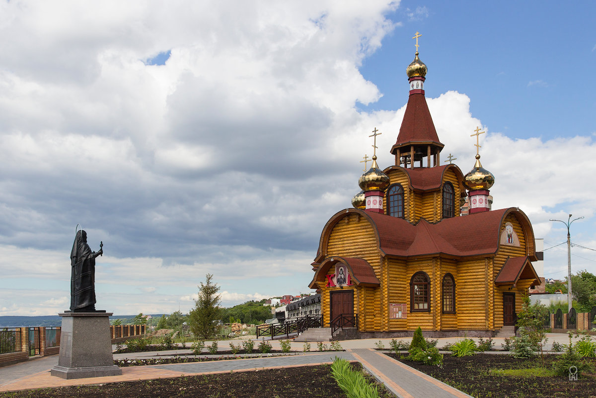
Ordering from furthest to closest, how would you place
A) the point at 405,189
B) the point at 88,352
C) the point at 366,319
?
the point at 405,189, the point at 366,319, the point at 88,352

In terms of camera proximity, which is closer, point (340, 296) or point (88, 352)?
point (88, 352)

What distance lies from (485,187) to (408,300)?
7577mm

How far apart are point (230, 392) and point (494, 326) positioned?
17.1 metres

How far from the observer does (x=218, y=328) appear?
24078 mm

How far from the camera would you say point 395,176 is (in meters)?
27.0

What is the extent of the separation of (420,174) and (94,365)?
789 inches

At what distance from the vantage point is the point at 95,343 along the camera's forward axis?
33.3 feet

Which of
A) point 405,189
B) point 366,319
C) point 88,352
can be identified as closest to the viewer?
point 88,352

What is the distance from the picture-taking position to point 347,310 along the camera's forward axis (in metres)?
22.7

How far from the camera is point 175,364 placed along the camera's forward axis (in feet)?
39.4

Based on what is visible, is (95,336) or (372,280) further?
(372,280)

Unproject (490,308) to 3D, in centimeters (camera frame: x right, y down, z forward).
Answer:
(805, 457, 2202)

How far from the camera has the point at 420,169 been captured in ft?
90.6

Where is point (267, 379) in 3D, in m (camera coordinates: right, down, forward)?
(-0.54, 3.20, 9.39)

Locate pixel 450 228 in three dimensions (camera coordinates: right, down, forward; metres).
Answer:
(7.03, 1.36, 24.28)

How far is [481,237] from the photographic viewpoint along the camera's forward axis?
22.8 meters

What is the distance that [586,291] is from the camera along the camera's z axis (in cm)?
4450

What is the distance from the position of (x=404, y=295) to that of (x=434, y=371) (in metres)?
12.9

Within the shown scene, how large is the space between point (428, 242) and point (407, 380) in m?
15.0

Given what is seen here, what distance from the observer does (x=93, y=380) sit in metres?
9.51

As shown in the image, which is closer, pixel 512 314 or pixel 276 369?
pixel 276 369

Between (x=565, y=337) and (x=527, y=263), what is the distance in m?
3.46
